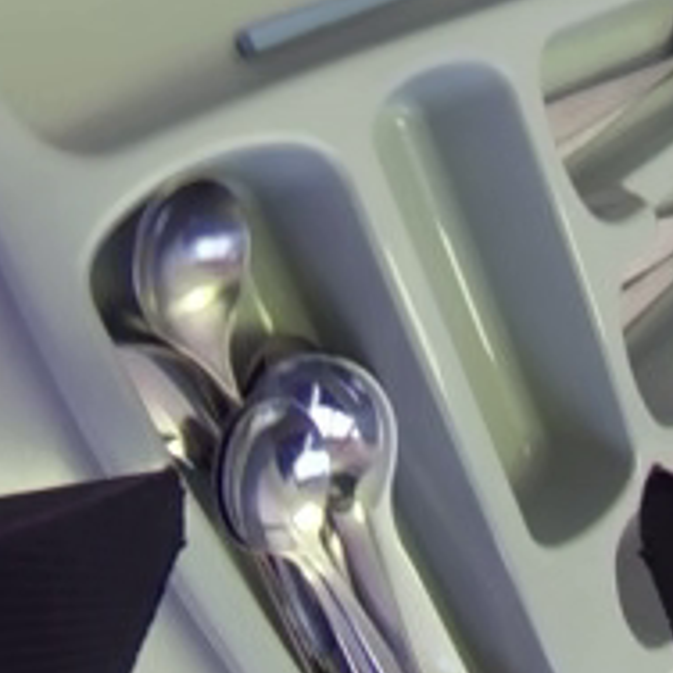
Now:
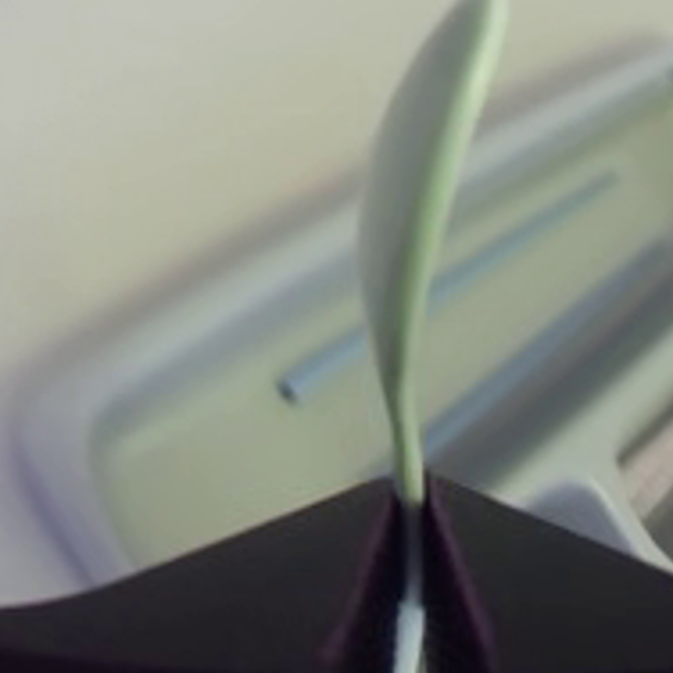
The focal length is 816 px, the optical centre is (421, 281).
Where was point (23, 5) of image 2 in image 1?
out of view
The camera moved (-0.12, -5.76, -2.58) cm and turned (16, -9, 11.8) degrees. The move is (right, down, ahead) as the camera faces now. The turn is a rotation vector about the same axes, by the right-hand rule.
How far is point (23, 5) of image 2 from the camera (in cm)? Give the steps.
Match in image 1: out of view, so can't triangulate
Estimated depth ≈ 24.1 cm
